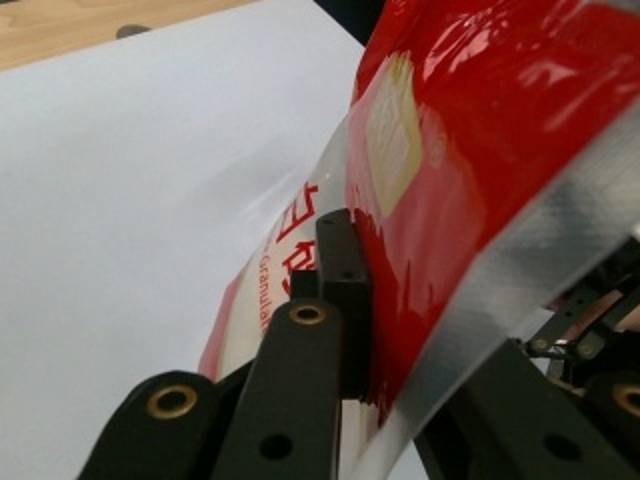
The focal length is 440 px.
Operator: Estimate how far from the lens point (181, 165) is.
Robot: That's 35.3 cm.
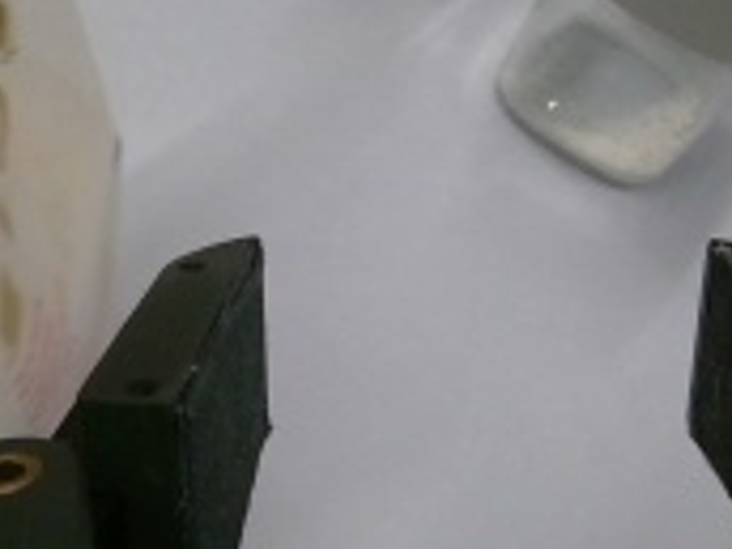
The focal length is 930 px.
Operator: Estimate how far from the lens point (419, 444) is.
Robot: That's 26.5 cm.
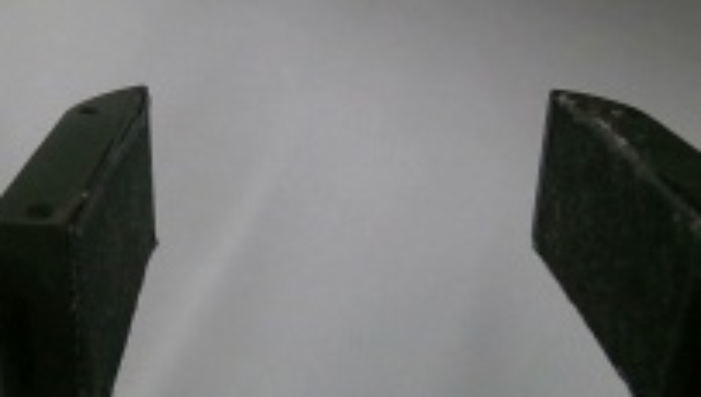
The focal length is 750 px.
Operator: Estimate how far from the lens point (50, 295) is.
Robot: That's 7.1 cm.
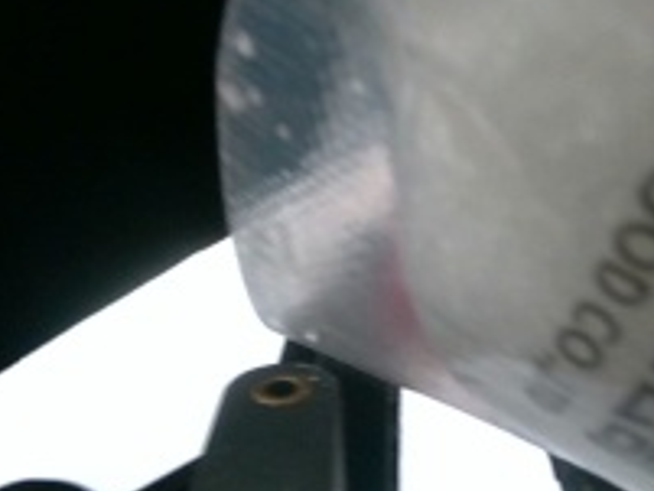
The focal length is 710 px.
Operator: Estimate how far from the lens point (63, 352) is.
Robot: That's 40.7 cm.
